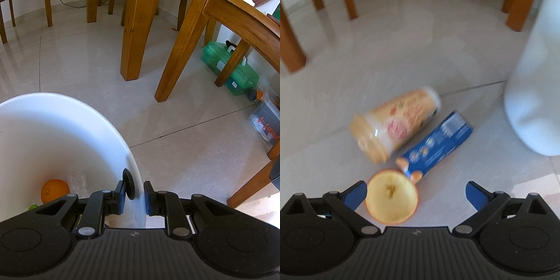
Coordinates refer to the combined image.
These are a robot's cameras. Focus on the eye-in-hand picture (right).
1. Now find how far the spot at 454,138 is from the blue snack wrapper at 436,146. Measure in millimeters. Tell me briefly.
Around 28 millimeters.
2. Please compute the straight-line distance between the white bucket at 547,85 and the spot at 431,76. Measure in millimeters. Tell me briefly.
212 millimeters or so.
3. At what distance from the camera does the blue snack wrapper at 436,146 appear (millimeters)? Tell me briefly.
Maybe 204 millimeters.
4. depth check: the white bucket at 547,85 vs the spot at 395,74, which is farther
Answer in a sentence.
It would be the spot at 395,74.
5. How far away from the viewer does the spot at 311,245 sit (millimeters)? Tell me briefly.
Roughly 40 millimeters from the viewpoint.
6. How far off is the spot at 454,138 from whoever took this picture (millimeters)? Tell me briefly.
Maybe 209 millimeters.
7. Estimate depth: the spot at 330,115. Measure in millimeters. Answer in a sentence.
Its depth is about 277 millimeters.
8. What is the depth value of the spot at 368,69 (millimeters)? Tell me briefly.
309 millimeters from the camera.
